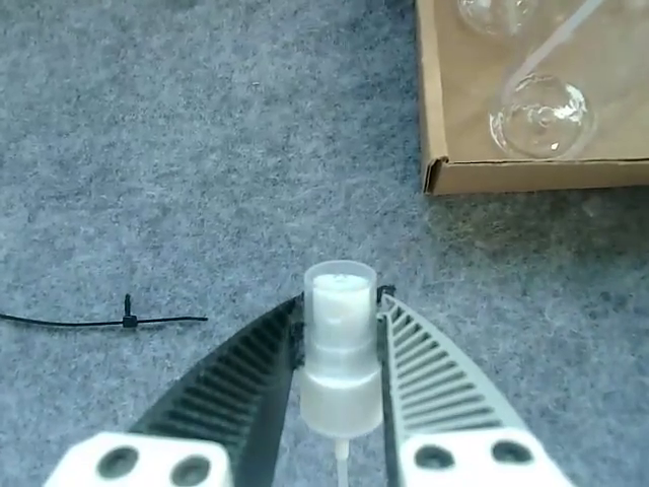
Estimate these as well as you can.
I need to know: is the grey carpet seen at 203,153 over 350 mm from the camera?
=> Nope
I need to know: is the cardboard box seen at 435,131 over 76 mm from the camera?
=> Yep
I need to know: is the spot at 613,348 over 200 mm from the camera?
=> Nope
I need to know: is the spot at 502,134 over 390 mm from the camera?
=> Nope
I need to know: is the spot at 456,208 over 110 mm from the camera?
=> Yep
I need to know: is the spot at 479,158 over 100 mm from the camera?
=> Yep
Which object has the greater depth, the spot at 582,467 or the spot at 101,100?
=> The spot at 101,100
